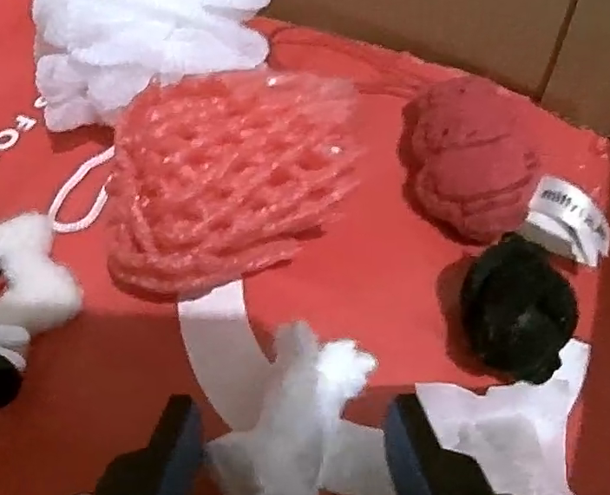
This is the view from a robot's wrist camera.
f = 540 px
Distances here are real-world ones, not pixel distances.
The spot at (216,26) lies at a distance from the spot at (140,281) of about 4 inches.
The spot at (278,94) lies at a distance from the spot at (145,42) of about 2 inches.
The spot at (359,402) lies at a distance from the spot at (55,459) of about 3 inches.
